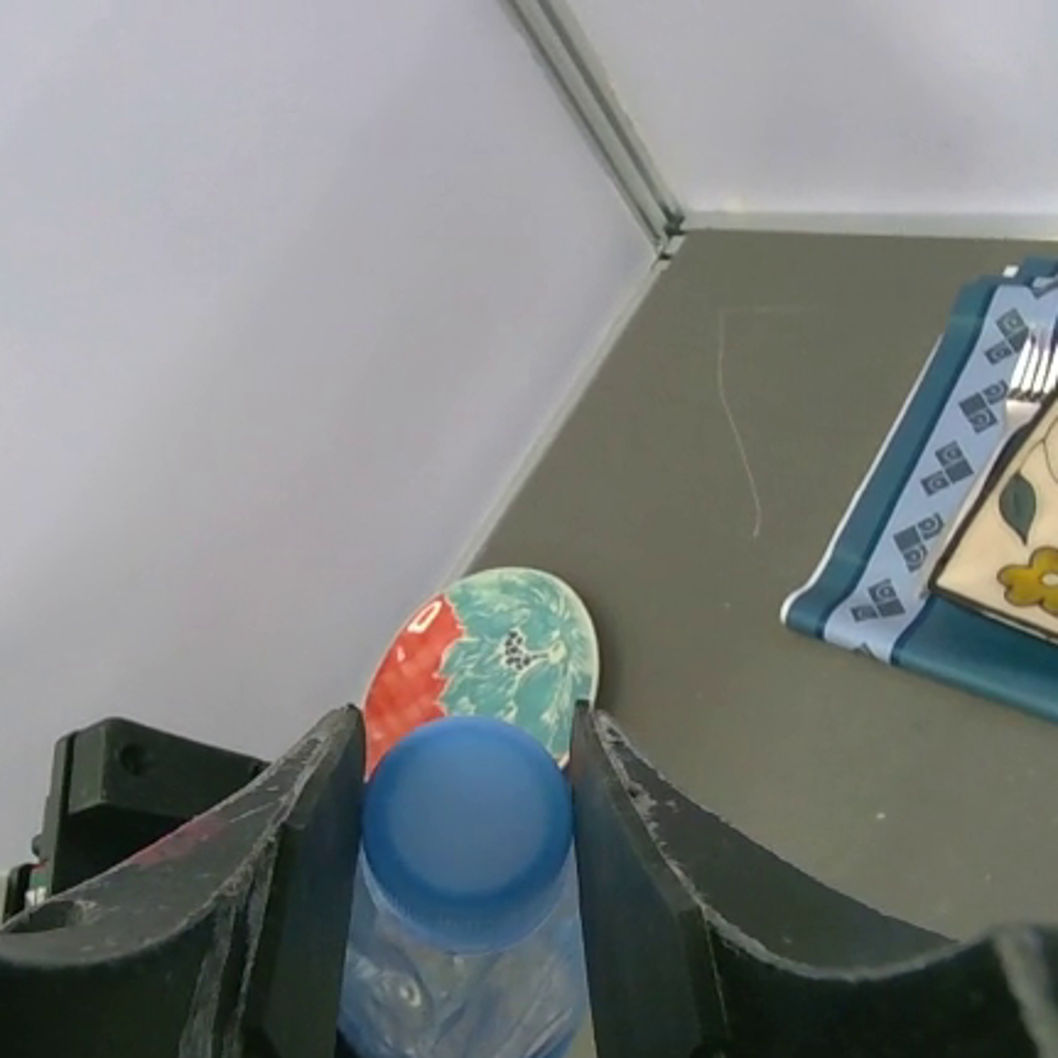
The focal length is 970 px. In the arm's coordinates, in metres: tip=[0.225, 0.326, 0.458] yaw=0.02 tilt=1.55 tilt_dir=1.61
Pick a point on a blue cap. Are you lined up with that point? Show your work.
Blue cap: pixel (470, 816)
Going straight down, the gripper lands at: (469, 727)
Gap right in the picture ≈ 0.000 m
Gap up in the picture ≈ -0.014 m
Picture right, in the arm's axes = (cos(yaw), sin(yaw)) = (cos(0.02), sin(0.02)) = (1.000, 0.020)
Picture up, in the arm's axes = (-sin(yaw), cos(yaw)) = (-0.020, 1.000)
Move = gap right × picture right + gap up × picture up = 0.000 × (1.000, 0.020) + (-0.014) × (-0.020, 1.000) = (0.000, -0.014) m
Target = tip + move = (0.225, 0.326) + (0.000, -0.014) = (0.225, 0.312) m
Distance to move = √(0.000² + (-0.014)²) = 0.014 m
Lined up (within 0.02 m)? 0.014 < 0.02, so yes
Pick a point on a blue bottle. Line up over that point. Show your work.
Blue bottle: pixel (462, 992)
Going straight down, the gripper lands at: (469, 727)
Gap right in the picture ≈ -0.036 m
Gap up in the picture ≈ -0.021 m
Picture right, in the arm's axes = (cos(yaw), sin(yaw)) = (cos(0.02), sin(0.02)) = (1.000, 0.020)
Picture up, in the arm's axes = (-sin(yaw), cos(yaw)) = (-0.020, 1.000)
Move = gap right × picture right + gap up × picture up = -0.036 × (1.000, 0.020) + (-0.021) × (-0.020, 1.000) = (-0.036, -0.022) m
Target = tip + move = (0.225, 0.326) + (-0.036, -0.022) = (0.189, 0.304) m
Distance to move = √((-0.036)² + (-0.022)²) = 0.042 m
Lined up before the move (within 0.02 m)? 0.042 ≥ 0.02, so no
